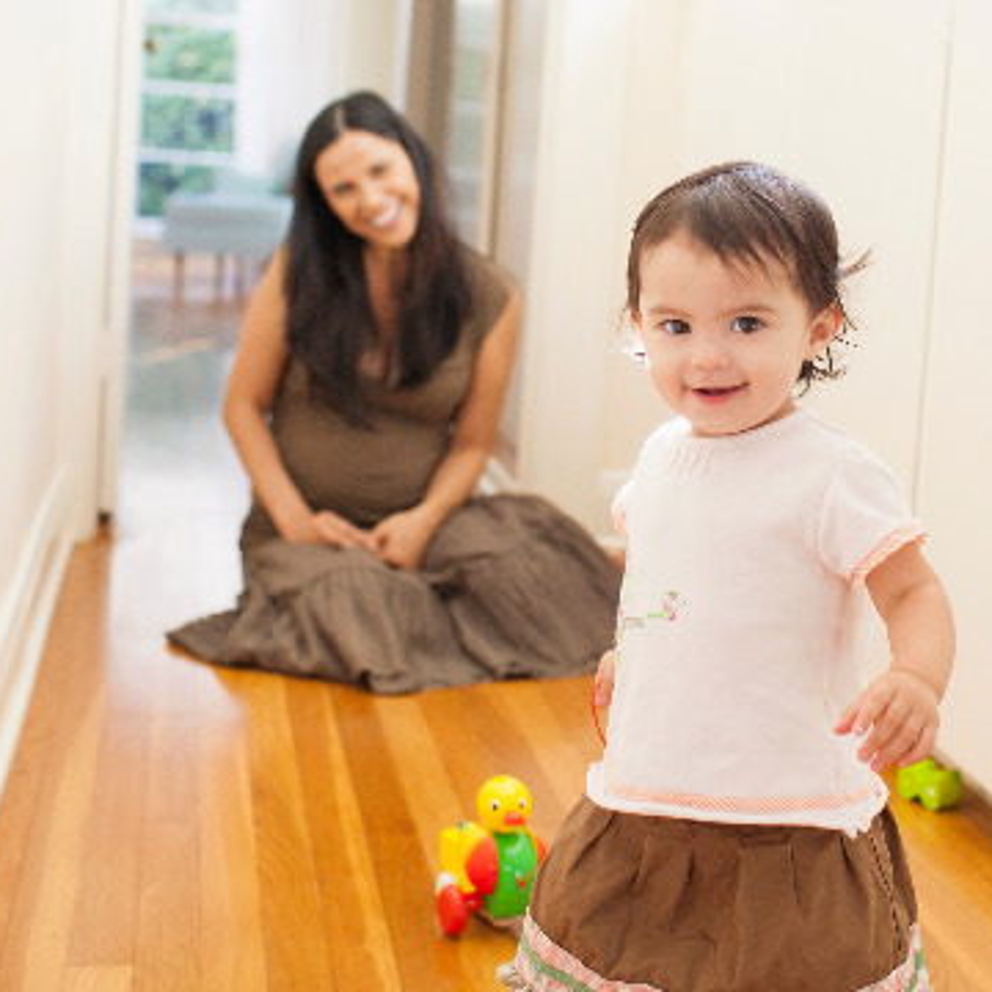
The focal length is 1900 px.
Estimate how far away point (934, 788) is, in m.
2.31
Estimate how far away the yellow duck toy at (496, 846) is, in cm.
191.3
